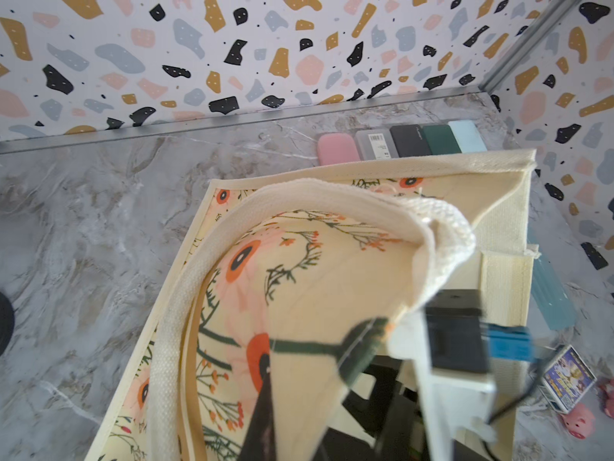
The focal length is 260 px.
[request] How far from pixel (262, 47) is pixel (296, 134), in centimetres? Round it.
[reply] Approximately 15 centimetres.
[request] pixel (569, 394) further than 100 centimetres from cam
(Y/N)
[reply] N
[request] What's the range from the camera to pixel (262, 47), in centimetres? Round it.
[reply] The depth is 43 centimetres.
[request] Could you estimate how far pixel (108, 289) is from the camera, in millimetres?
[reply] Approximately 345 millimetres.
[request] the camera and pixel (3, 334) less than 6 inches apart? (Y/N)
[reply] N
